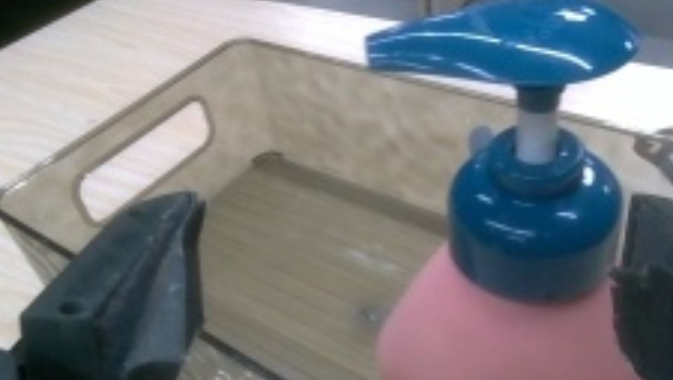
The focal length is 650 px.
Query: How far does the camera sit from point (x=515, y=348)?
A) 0.28m B) 0.14m
Result: B
Query: How far is point (x=444, y=142) from where the picture was taken?
A) 0.31m B) 1.10m C) 0.58m
Result: A
Query: From this vantage point, how far off is point (x=210, y=133)?
A) 0.36m B) 0.76m
Result: A
Query: Which one's further back, point (x=118, y=288) or point (x=396, y=109)?
A) point (x=118, y=288) B) point (x=396, y=109)
Result: B
Query: Let me check the distance from point (x=444, y=142) to point (x=118, y=288).
A) 0.25m B) 0.07m C) 0.04m D) 0.13m
Result: A
Query: How far off is point (x=578, y=324) from whoever took this picture?
A) 0.30m B) 0.21m C) 0.14m D) 0.45m
Result: C
Query: What's the z-distance of point (x=31, y=103) from the camera?
A) 0.50m B) 1.00m C) 0.12m D) 0.25m
Result: A
